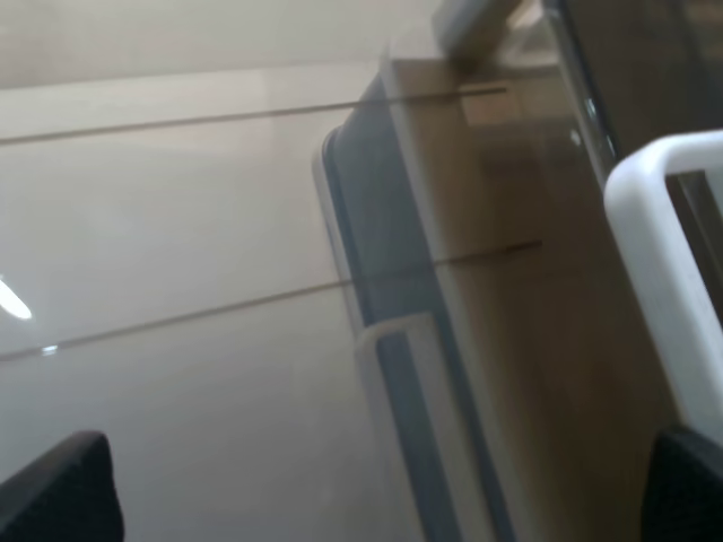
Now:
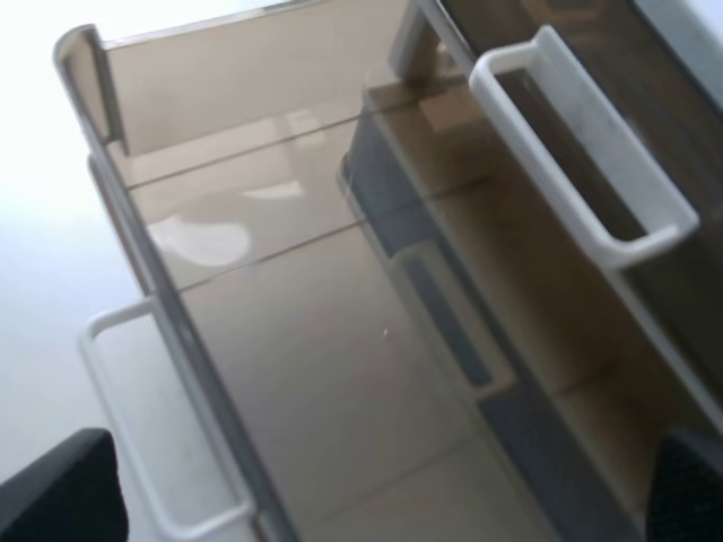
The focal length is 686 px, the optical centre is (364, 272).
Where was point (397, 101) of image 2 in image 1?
[430, 88]
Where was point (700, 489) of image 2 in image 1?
on the gripper
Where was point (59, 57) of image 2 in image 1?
out of view
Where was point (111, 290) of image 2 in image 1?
out of view
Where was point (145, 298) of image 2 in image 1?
out of view
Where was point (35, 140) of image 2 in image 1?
out of view
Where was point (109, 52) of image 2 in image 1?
out of view
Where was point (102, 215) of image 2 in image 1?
out of view
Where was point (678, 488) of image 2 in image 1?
on the gripper
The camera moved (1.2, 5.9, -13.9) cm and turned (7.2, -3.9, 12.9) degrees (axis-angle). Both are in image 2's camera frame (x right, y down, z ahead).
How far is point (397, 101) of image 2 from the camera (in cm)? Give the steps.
Same point in image 1: (430, 88)
Lens distortion: small
Corrected for the turn = (430, 88) rotated by (-7.2, 3.9, -12.9) degrees = (442, 161)
Disparity in y = 161 - 101 = 60 px
Pixels from centre = 161 - 272 = -111 px
Depth = (focal length × move down - pixels from centre × move ahead) / disparity = (686 × 5.9 - (-111) × (-13.9)) / 60 = (4047.4 - 1542.9) / 60 = 2504.5 / 60 = 41.7 cm
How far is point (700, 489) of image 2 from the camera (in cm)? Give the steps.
Same point in image 1: it moves with the camera, so can't triangulate
Depth ≈ 9.4 cm
